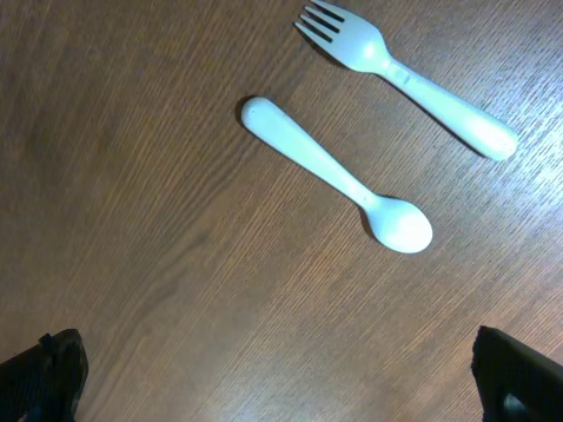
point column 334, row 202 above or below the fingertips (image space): above
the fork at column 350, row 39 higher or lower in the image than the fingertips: higher
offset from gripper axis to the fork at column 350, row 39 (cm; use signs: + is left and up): -4, 7
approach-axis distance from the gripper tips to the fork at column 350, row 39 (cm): 17
